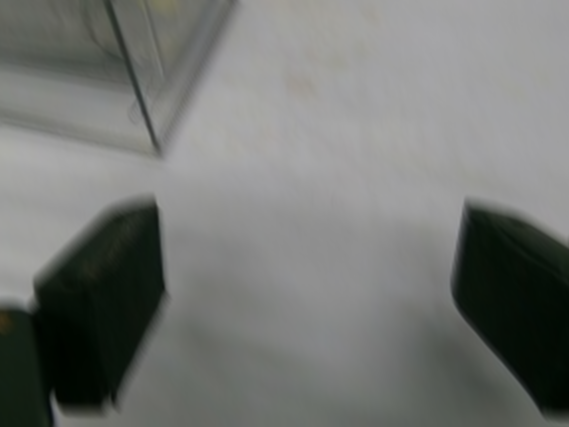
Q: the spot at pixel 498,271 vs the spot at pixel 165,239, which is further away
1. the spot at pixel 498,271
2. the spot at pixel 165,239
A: 2. the spot at pixel 165,239
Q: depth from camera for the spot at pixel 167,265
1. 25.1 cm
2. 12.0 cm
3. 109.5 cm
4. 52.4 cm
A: 2. 12.0 cm
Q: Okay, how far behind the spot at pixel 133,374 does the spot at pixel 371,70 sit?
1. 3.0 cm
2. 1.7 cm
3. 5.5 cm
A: 3. 5.5 cm
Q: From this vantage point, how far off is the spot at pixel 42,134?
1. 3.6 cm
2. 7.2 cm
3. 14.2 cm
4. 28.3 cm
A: 3. 14.2 cm
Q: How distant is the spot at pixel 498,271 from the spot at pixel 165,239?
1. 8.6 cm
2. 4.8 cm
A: 1. 8.6 cm
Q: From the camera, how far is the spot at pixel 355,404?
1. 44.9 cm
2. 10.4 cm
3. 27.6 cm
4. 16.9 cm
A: 2. 10.4 cm
